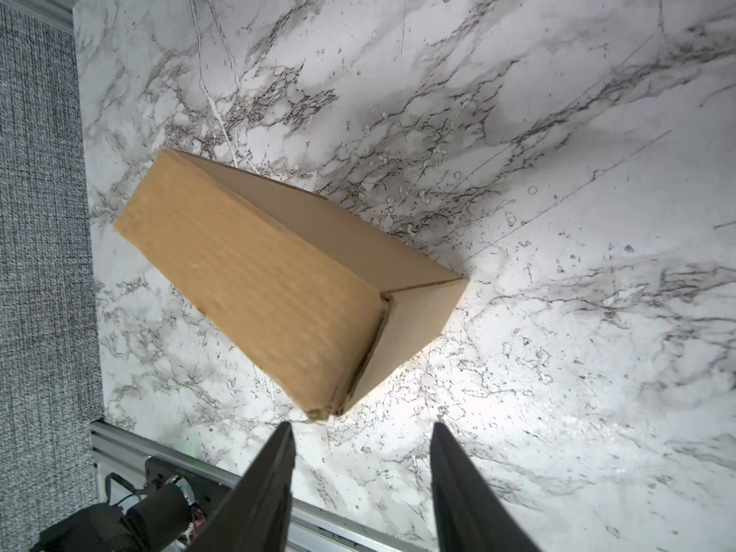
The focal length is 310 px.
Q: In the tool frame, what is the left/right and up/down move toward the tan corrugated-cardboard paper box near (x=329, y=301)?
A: 0.6 inches to the left, 1.1 inches up.
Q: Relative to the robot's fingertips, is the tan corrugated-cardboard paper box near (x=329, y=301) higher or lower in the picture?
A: Higher.
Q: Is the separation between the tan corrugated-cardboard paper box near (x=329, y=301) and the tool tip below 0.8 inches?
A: Nope.
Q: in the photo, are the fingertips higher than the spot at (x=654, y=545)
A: Yep.
